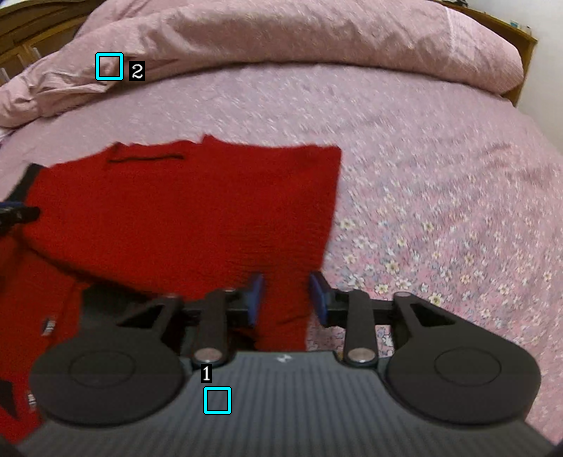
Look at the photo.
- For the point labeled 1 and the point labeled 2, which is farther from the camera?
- The point labeled 2.
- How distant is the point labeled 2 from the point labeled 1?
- 0.680 m.
